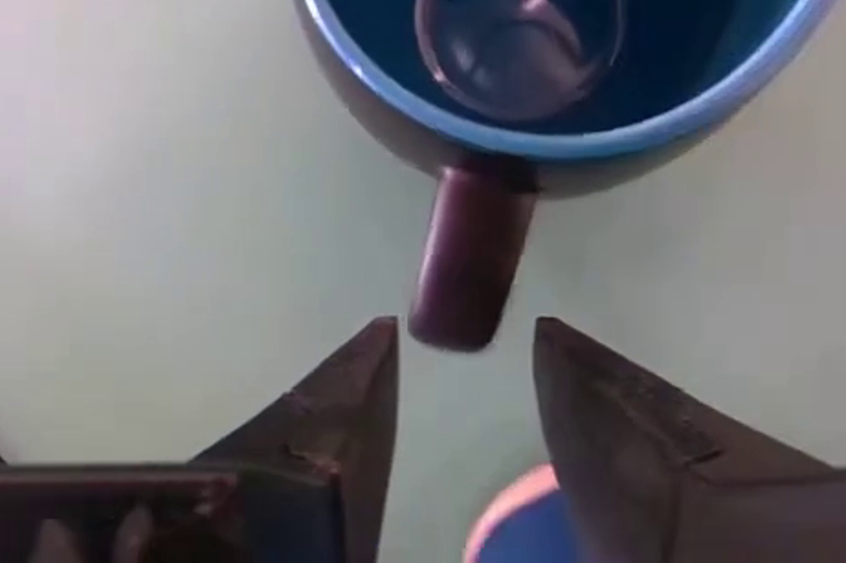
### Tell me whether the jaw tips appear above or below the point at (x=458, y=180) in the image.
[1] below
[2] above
1

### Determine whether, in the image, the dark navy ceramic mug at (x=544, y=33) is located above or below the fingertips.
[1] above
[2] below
1

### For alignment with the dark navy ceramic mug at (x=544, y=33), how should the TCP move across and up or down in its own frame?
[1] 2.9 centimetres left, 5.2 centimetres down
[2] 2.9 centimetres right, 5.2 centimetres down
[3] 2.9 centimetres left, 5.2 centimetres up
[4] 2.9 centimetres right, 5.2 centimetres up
4

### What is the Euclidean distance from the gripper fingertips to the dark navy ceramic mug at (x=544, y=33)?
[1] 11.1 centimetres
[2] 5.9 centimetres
1

